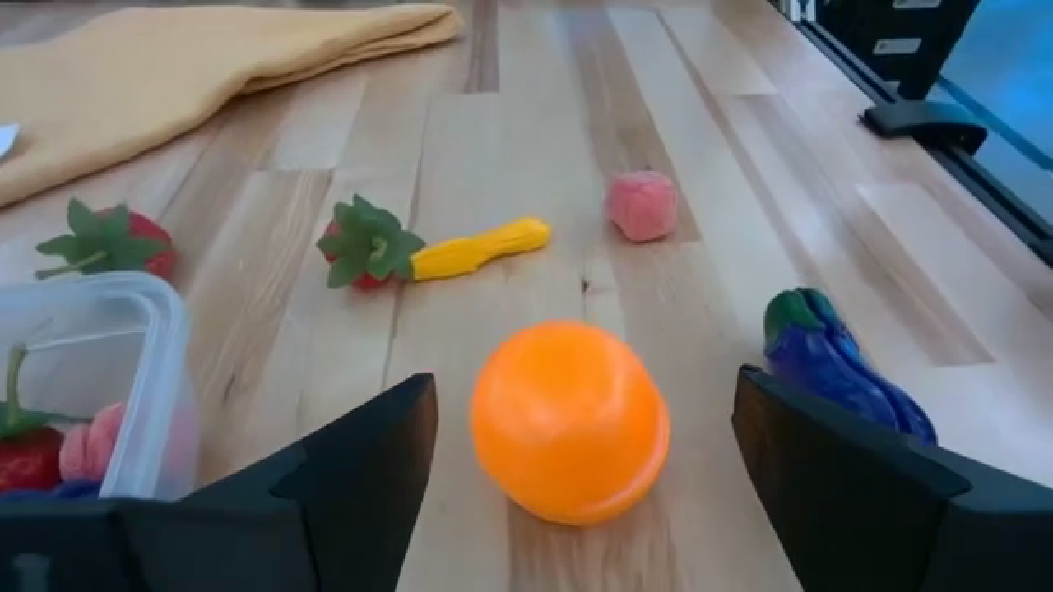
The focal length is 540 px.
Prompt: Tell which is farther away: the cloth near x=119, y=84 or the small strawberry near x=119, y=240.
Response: I'd go with the cloth.

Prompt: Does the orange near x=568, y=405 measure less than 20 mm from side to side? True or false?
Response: false

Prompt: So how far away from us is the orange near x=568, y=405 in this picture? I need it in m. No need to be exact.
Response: Close to 0.13 m.

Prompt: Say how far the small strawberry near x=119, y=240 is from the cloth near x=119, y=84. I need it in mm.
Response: The distance is about 190 mm.

